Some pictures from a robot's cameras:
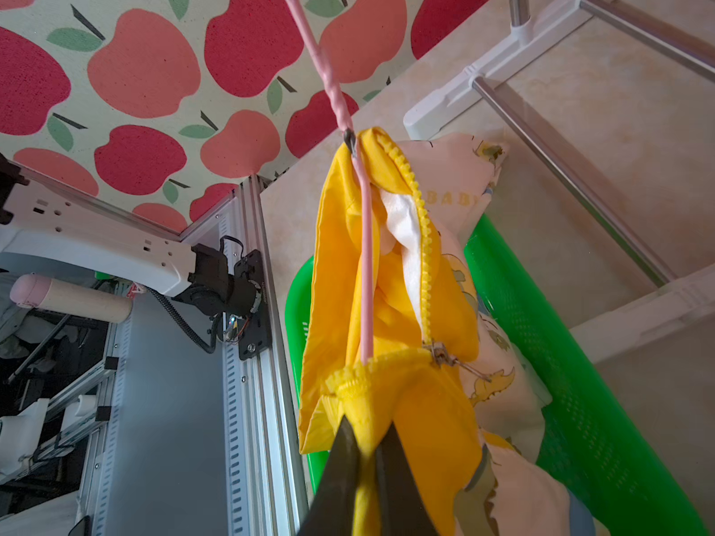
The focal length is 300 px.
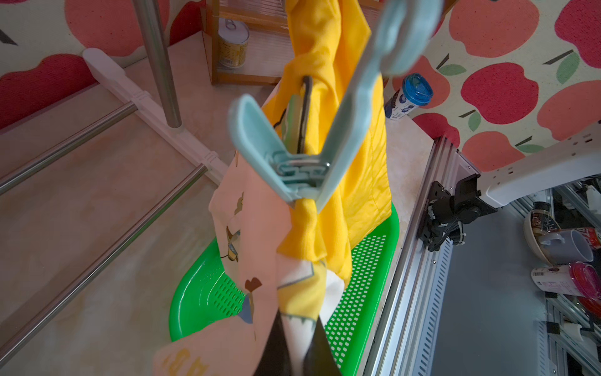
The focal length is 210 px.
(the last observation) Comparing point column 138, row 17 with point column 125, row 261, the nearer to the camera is point column 138, row 17.
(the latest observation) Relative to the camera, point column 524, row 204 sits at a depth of 75.1 cm.
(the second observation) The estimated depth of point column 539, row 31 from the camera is 48.6 cm.
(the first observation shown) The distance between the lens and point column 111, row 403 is 72.7 cm.
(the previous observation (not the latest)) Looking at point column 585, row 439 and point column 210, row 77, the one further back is point column 210, row 77.
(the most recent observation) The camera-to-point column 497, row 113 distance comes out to 63.0 cm.
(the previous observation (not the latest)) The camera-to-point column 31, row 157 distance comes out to 57.1 cm.
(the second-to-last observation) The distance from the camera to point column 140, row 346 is 74.4 cm.
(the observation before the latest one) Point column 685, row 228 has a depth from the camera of 28.9 cm.
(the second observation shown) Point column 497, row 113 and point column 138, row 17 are 87.0 cm apart.
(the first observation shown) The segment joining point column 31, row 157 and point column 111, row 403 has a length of 51.7 cm.
